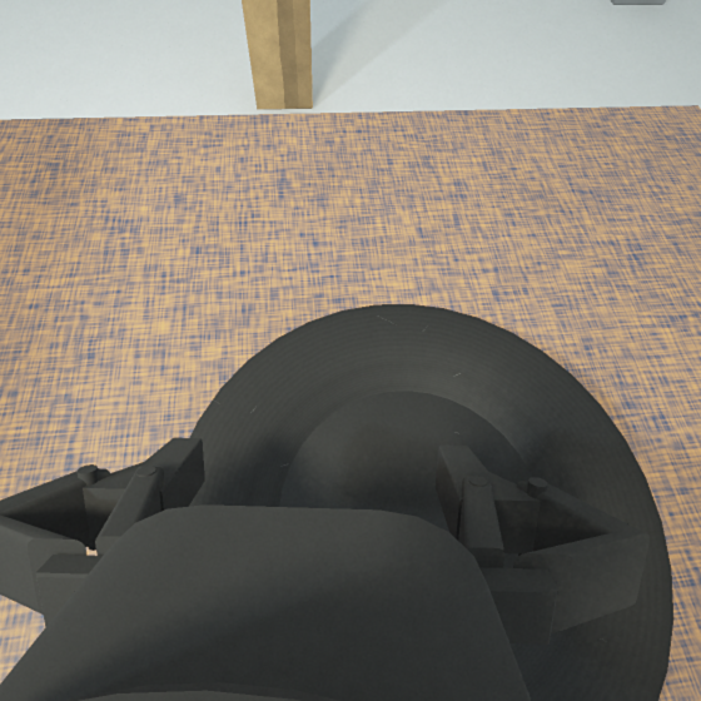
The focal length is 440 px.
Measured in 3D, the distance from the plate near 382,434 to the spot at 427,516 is thirty-nine millimetres.
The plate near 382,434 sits two hundred one millimetres from the camera.
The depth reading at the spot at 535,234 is two hundred sixty-nine millimetres.
